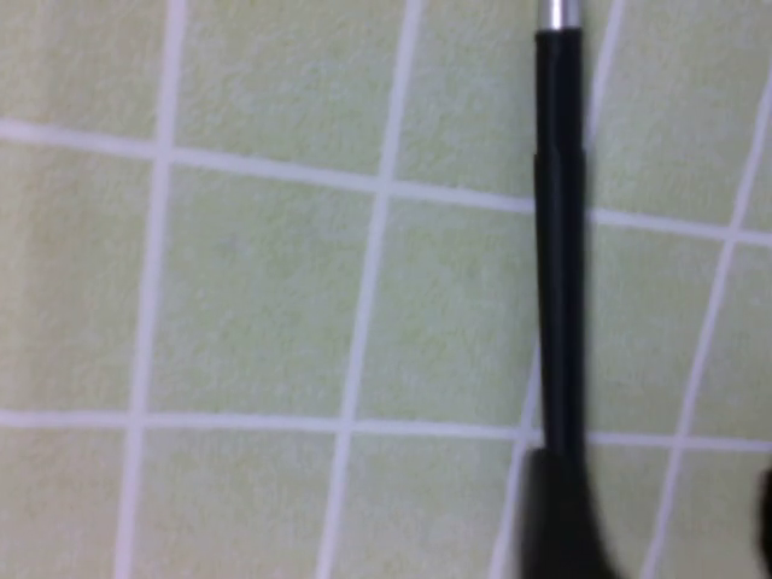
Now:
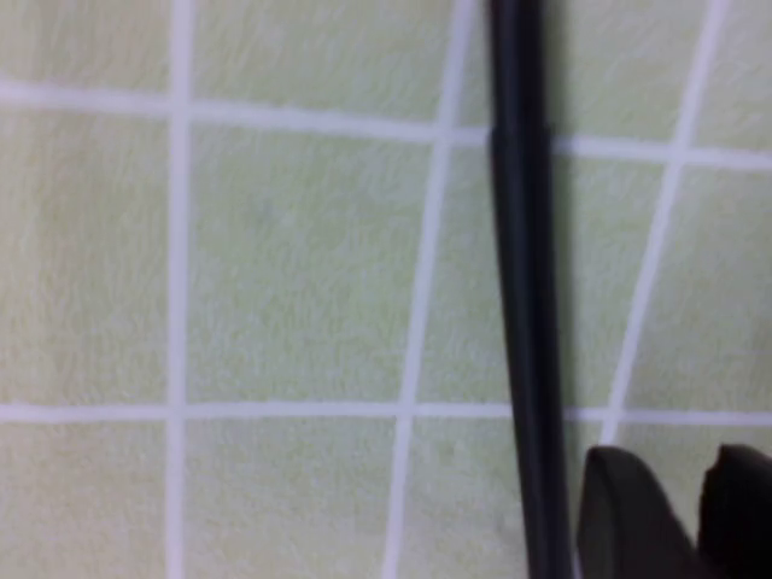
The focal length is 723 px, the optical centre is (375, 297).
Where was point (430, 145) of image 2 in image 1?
[373, 194]
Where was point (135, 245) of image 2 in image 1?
[115, 267]
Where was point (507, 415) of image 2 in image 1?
[432, 433]
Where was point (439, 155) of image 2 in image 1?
[380, 203]
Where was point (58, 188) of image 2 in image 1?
[51, 215]
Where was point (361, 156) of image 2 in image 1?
[314, 200]
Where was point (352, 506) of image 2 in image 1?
[293, 515]
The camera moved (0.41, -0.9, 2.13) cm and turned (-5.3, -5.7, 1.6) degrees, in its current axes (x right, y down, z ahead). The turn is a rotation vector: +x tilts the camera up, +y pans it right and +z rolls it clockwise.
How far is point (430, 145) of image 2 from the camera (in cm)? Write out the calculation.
Match in image 1: (373, 194)
Lens distortion: small
Corrected for the turn = (373, 194) rotated by (5.3, 5.7, -1.6) degrees = (442, 123)
Shift in y = 123 - 145 = -22 px
Pixels from centre = 123 - 297 = -174 px
Depth = (focal length * move down - pixels from centre * move ahead) / shift = (723 * (-0.9) - (-174) * 2.13) / (-22) = (-650.7 - (-370.62)) / (-22) = -280.08 / (-22) = 12.7 cm
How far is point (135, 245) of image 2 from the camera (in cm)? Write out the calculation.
Match in image 1: (115, 267)
Lens distortion: small
Corrected for the turn = (115, 267) rotated by (5.3, 5.7, -1.6) degrees = (190, 208)
Shift in x = 190 - 135 = 55 px
Pixels from centre = 190 - 375 = -185 px
Depth = (focal length * move right - pixels from centre * move ahead) / shift = (723 * 0.41 - (-185) * 2.13) / 55 = (296.43 - (-394.05)) / 55 = 690.48 / 55 = 12.6 cm
